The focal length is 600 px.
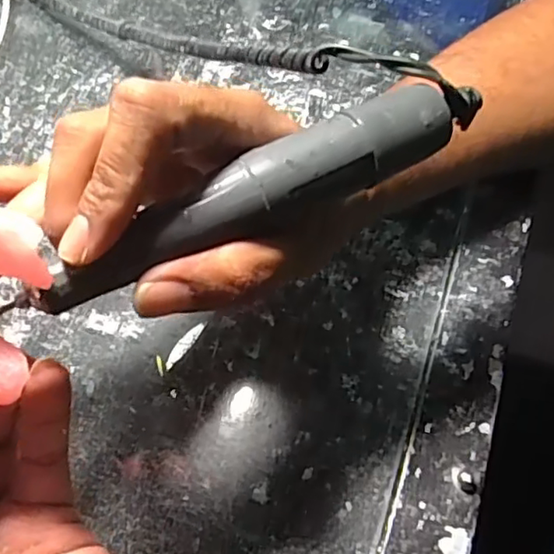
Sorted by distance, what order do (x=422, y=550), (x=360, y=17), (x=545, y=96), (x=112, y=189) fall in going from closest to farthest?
1. (x=112, y=189)
2. (x=422, y=550)
3. (x=545, y=96)
4. (x=360, y=17)

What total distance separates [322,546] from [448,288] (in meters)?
0.132

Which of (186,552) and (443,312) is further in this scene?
(443,312)

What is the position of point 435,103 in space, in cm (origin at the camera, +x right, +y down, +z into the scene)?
(5.3, -5.9, 19.7)

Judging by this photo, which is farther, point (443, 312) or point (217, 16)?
point (217, 16)

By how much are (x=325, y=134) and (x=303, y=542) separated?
15.9 cm

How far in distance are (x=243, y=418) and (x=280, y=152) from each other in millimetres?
133

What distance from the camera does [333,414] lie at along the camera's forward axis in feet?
0.884

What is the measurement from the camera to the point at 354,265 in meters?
0.306

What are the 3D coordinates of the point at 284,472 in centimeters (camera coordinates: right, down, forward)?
(0.3, 8.1, 26.0)

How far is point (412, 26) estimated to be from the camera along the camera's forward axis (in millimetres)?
394

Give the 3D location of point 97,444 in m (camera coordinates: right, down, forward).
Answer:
(-0.078, 0.072, 0.268)

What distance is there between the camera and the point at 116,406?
0.907 feet

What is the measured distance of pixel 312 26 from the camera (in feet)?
1.321

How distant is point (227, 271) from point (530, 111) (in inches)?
7.33

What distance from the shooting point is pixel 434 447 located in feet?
0.859

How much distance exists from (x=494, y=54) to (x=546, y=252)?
0.968 meters

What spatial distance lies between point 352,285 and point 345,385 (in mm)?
51

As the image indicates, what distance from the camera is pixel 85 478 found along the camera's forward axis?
261 millimetres

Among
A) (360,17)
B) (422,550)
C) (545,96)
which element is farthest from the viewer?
(360,17)

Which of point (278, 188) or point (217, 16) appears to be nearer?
point (278, 188)

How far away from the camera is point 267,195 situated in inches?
7.15

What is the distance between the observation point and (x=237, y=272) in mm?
179
